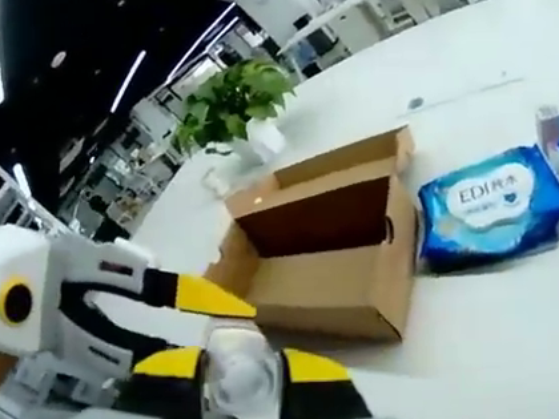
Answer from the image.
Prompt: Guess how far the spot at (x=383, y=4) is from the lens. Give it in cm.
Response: 226.0

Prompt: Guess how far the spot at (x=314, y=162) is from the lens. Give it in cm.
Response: 52.4

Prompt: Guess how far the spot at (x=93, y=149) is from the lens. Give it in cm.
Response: 518.4

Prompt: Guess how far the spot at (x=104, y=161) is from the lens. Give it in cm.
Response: 534.0

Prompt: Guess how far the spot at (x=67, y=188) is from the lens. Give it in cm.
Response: 479.4

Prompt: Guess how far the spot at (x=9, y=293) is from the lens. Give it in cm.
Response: 8.7

